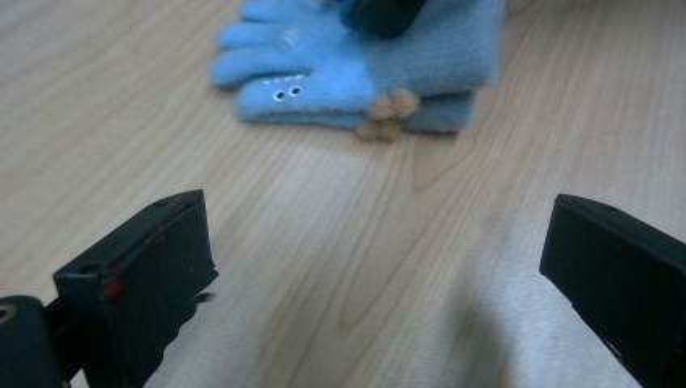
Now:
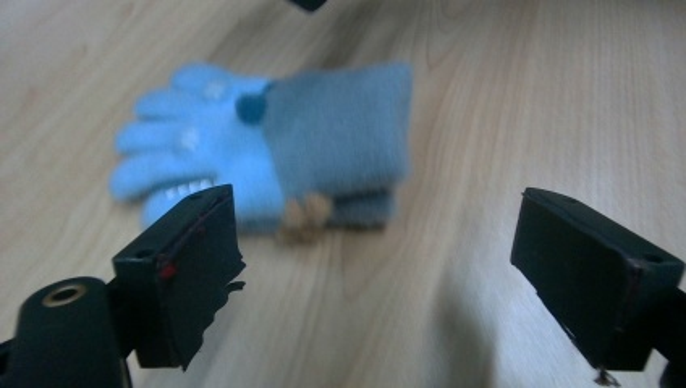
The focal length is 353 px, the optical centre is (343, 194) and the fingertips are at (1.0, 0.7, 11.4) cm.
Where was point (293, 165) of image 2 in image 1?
[389, 62]
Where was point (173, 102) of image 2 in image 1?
[278, 5]
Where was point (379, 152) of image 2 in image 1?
[474, 53]
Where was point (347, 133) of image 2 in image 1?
[445, 34]
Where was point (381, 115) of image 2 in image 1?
[481, 19]
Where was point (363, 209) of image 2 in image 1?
[443, 111]
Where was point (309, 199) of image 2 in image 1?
[398, 94]
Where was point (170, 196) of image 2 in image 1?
[267, 86]
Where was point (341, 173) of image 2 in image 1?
[434, 72]
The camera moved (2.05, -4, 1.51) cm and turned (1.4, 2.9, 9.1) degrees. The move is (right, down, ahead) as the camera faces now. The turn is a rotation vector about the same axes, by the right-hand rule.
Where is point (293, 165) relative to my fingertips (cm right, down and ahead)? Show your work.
In image 1: (389, 62)
Lens distortion: small
Corrected for the turn = (389, 62) rotated by (-1.4, -2.9, -9.1) degrees = (350, 68)
Disparity in y = 68 - 165 = -97 px
Pixels from centre = 68 - 194 = -126 px
Depth = (focal length · move down - pixels from centre · move ahead) / disparity = (353 · (-4) - (-126) · 1.51) / (-97) = (-1412 - (-190.26)) / (-97) = -1221.74 / (-97) = 12.6 cm
Right of the camera = (x - centre x) · depth / focal length = (293 - 343) · 12.6 / 353 = -1.8 cm
Down from the camera = (y - centre y) · depth / focal length = (165 - 194) · 12.6 / 353 = -1.0 cm
Offset = (right, down, depth) - fingertips = (-1.8, -1.0, 12.6) - (1.0, 0.7, 11.4) = (-2.8, -1.7, 1.2) cm
If I closed now, would that point be between the fingertips? no
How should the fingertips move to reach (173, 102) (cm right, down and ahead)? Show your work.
In image 1: (278, 5)
Lens distortion: small
Corrected for the turn = (278, 5) rotated by (-1.4, -2.9, -9.1) degrees = (232, 28)
Disparity in y = 28 - 102 = -74 px
Pixels from centre = 28 - 194 = -166 px
Depth = (focal length · move down - pixels from centre · move ahead) / disparity = (353 · (-4) - (-166) · 1.51) / (-74) = (-1412 - (-250.66)) / (-74) = -1161.34 / (-74) = 15.7 cm
Right of the camera = (x - centre x) · depth / focal length = (173 - 343) · 15.7 / 353 = -7.6 cm
Down from the camera = (y - centre y) · depth / focal length = (102 - 194) · 15.7 / 353 = -4.1 cm
Offset = (right, down, depth) - fingertips = (-7.6, -4.1, 15.7) - (1.0, 0.7, 11.4) = (-8.6, -4.8, 4.3) cm
If I closed now, would that point be between the fingertips? no
